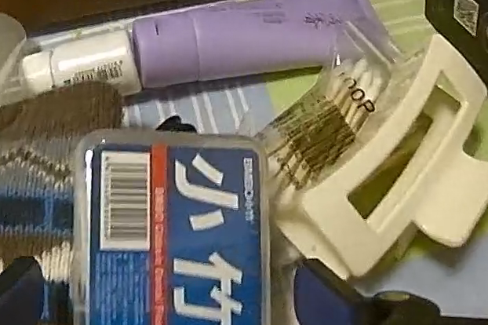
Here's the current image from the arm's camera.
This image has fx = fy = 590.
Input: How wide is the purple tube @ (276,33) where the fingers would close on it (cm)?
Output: 3.0 centimetres.
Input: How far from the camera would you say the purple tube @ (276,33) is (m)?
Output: 0.230 metres.
